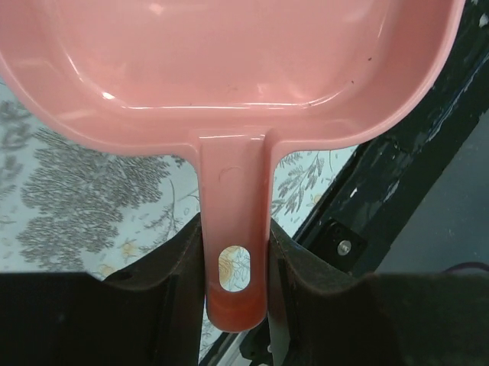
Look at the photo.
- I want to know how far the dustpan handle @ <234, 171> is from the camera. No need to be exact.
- The camera is 11 centimeters from the dustpan handle @ <234, 171>.
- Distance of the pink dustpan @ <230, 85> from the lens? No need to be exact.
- Roughly 12 centimeters.
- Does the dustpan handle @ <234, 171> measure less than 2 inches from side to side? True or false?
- true
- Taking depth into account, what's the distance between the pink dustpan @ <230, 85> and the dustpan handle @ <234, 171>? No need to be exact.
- 4 centimeters
